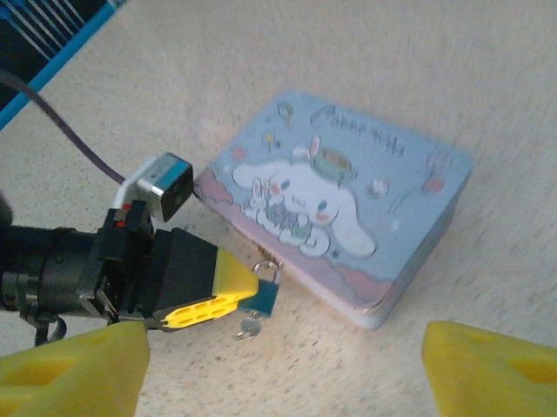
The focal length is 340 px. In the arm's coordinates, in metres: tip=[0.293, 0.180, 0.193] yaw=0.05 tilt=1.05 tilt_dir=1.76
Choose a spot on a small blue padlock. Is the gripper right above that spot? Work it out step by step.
Small blue padlock: pixel (266, 296)
Spot straight below the gripper: (348, 394)
Offset right in the image ≈ -0.045 m
Offset up in the image ≈ 0.058 m
Image right, in the arm's axes = (cos(yaw), sin(yaw)) = (cos(0.05), sin(0.05)) = (0.999, 0.050)
Image up, in the arm's axes = (-sin(yaw), cos(yaw)) = (-0.050, 0.999)
Move = offset right × image right + offset up × image up = -0.045 × (0.999, 0.050) + 0.058 × (-0.050, 0.999) = (-0.048, 0.056) m
New position = tip + move = (0.293, 0.180) + (-0.048, 0.056) = (0.245, 0.236) m
Length of the move = √((-0.048)² + 0.056²) = 0.074 m
Lined up (within 0.02 m)? 0.074 ≥ 0.02, so no
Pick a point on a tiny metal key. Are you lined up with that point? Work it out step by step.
Tiny metal key: pixel (250, 327)
Spot straight below the gripper: (348, 394)
Offset right in the image ≈ -0.072 m
Offset up in the image ≈ 0.050 m
Image right, in the arm's axes = (cos(yaw), sin(yaw)) = (cos(0.05), sin(0.05)) = (0.999, 0.050)
Image up, in the arm's axes = (-sin(yaw), cos(yaw)) = (-0.050, 0.999)
Move = offset right × image right + offset up × image up = -0.072 × (0.999, 0.050) + 0.050 × (-0.050, 0.999) = (-0.074, 0.046) m
New position = tip + move = (0.293, 0.180) + (-0.074, 0.046) = (0.219, 0.226) m
Length of the move = √((-0.074)² + 0.046²) = 0.087 m
Lined up (within 0.02 m)? 0.087 ≥ 0.02, so no
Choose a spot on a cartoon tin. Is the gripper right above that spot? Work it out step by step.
Cartoon tin: pixel (344, 195)
Spot straight below the gripper: (348, 394)
Offset right in the image ≈ 0.018 m
Offset up in the image ≈ 0.115 m
Image right, in the arm's axes = (cos(yaw), sin(yaw)) = (cos(0.05), sin(0.05)) = (0.999, 0.050)
Image up, in the arm's axes = (-sin(yaw), cos(yaw)) = (-0.050, 0.999)
Move = offset right × image right + offset up × image up = 0.018 × (0.999, 0.050) + 0.115 × (-0.050, 0.999) = (0.012, 0.116) m
New position = tip + move = (0.293, 0.180) + (0.012, 0.116) = (0.305, 0.296) m
Length of the move = √(0.012² + 0.116²) = 0.117 m
Lined up (within 0.02 m)? 0.117 ≥ 0.02, so no
